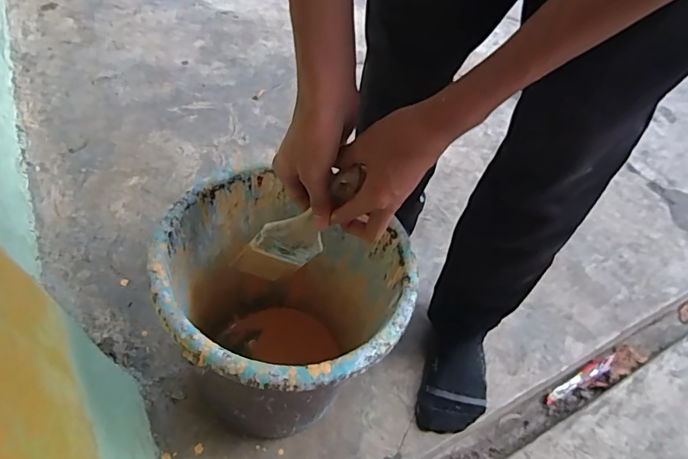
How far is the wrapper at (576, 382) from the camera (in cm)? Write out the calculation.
Edges: (545, 402), (614, 356)
Physical span: about 15.7 cm
Span in pixels = sqrt((614 - 545)^2 + (402 - 356)^2) = 83 px
Focal length: about 460 px
Depth = focal length * physical span / span in pixels = 460 * 15.7 / 83 = 87.0 cm
